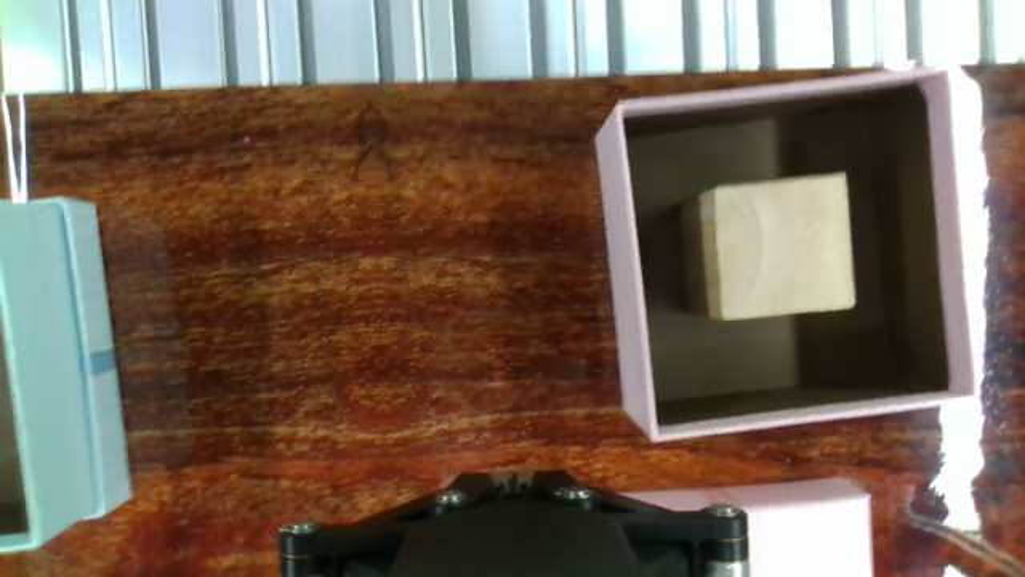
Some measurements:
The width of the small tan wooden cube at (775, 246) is 6cm.
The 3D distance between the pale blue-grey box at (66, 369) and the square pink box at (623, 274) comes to 26cm.
